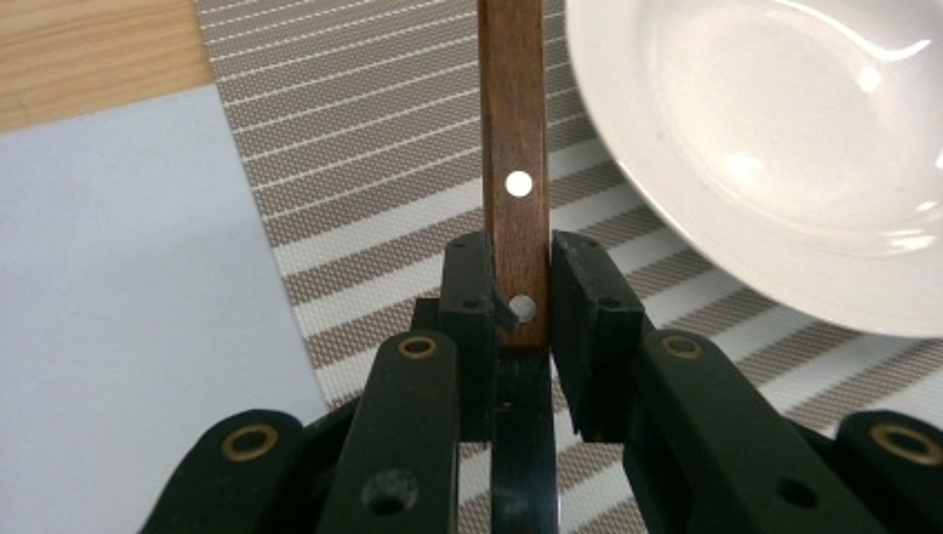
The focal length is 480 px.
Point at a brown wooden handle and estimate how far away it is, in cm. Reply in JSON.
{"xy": [521, 268], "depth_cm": 9.5}
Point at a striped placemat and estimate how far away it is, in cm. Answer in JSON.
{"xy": [348, 72], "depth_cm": 19.5}
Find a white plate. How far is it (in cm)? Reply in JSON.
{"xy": [763, 103], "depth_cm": 20.5}
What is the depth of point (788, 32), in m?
0.217
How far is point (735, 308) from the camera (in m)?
0.182
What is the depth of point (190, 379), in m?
0.154
